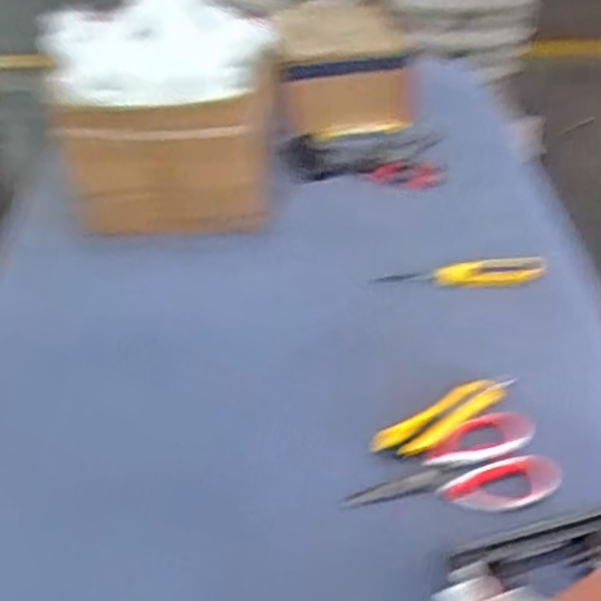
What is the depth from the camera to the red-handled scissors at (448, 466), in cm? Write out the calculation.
Edge pixels: (353, 507), (508, 412)
True size across the line of sight ≈ 17.7 cm
Size in pixels = √((508 − 353)² + (507 − 412)²) = 182 px
Focal length ≈ 740 px
Depth = focal length × true size / size in pixels = 740 × 17.7 / 182 = 72.0 cm
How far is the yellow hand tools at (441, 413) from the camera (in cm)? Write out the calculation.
Edge pixels: (386, 451), (511, 379)
True size across the line of sight ≈ 14.8 cm
Size in pixels = √((511 − 386)² + (451 − 379)²) = 144 px
Depth = focal length × true size / size in pixels = 740 × 14.8 / 144 = 76.1 cm
